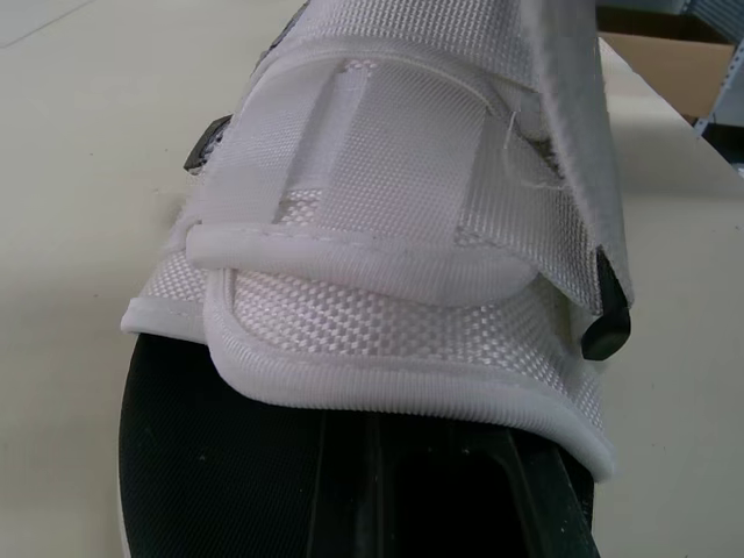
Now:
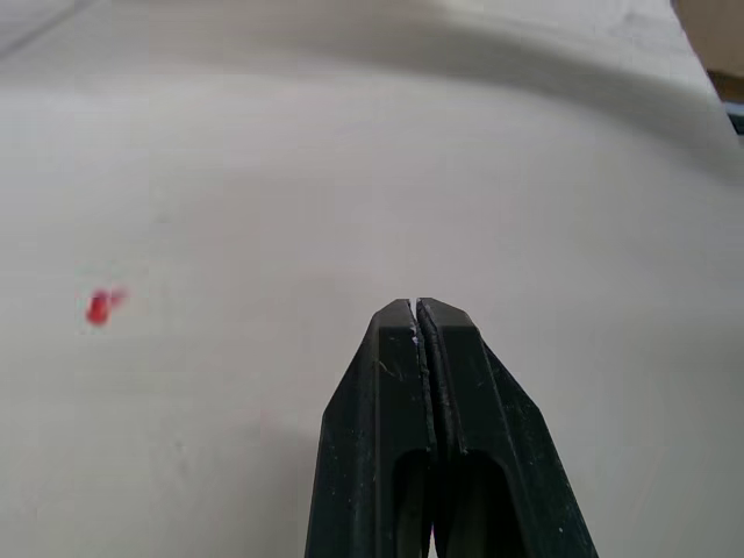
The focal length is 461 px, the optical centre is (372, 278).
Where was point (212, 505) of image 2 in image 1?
out of view
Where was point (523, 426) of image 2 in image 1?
on the gripper
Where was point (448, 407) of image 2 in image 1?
on the gripper
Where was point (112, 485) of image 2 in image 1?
out of view
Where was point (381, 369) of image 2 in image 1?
on the gripper
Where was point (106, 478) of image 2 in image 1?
out of view
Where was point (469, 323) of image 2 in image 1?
on the gripper
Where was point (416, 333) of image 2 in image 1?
on the gripper
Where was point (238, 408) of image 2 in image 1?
out of view
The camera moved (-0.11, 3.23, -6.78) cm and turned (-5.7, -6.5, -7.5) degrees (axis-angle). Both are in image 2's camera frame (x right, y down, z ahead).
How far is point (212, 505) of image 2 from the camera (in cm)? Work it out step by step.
Same point in image 1: out of view, so can't triangulate
Depth by eye ≈ 11.1 cm
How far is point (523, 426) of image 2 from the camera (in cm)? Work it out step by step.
Same point in image 1: it moves with the camera, so can't triangulate
Depth by eye ≈ 6.2 cm
